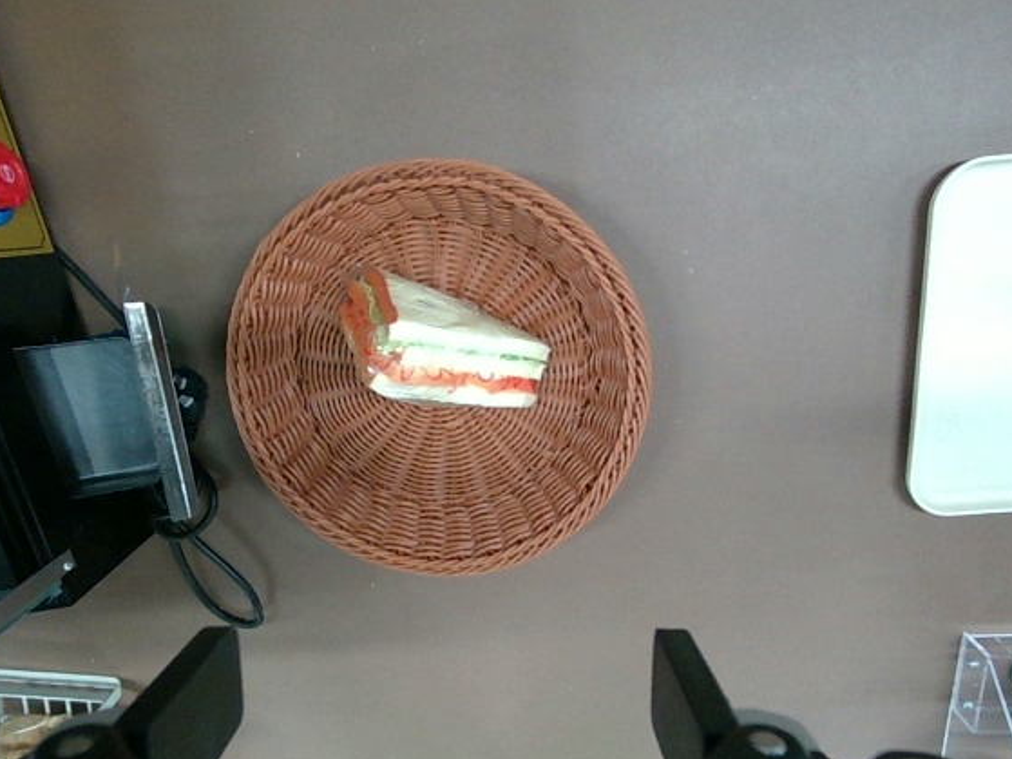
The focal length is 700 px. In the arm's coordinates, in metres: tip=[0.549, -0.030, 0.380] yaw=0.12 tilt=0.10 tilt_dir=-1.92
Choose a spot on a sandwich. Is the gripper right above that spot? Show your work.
Sandwich: pixel (448, 345)
Where the gripper would land: (506, 369)
Gap right in the picture ≈ -0.033 m
Gap up in the picture ≈ 0.023 m
Picture right, in the arm's axes = (cos(yaw), sin(yaw)) = (cos(0.12), sin(0.12)) = (0.993, 0.120)
Picture up, in the arm's axes = (-sin(yaw), cos(yaw)) = (-0.120, 0.993)
Move = gap right · picture right + gap up · picture up = -0.033 · (0.993, 0.120) + 0.023 · (-0.120, 0.993) = (-0.036, 0.019) m
Target = tip + move = (0.549, -0.030) + (-0.036, 0.019) = (0.513, -0.011) m
Distance to move = √((-0.036)² + 0.019²) = 0.041 m
Lined up (within 0.02 m)? 0.041 ≥ 0.02, so no
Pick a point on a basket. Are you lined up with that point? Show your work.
Basket: pixel (294, 470)
Where the gripper would land: (506, 369)
Gap right in the picture ≈ -0.159 m
Gap up in the picture ≈ -0.081 m
Picture right, in the arm's axes = (cos(yaw), sin(yaw)) = (cos(0.12), sin(0.12)) = (0.993, 0.120)
Picture up, in the arm's axes = (-sin(yaw), cos(yaw)) = (-0.120, 0.993)
Move = gap right · picture right + gap up · picture up = -0.159 · (0.993, 0.120) + (-0.081) · (-0.120, 0.993) = (-0.148, -0.100) m
Target = tip + move = (0.549, -0.030) + (-0.148, -0.100) = (0.401, -0.130) m
Distance to move = √((-0.148)² + (-0.100)²) = 0.179 m
Lined up (within 0.02 m)? 0.179 ≥ 0.02, so no
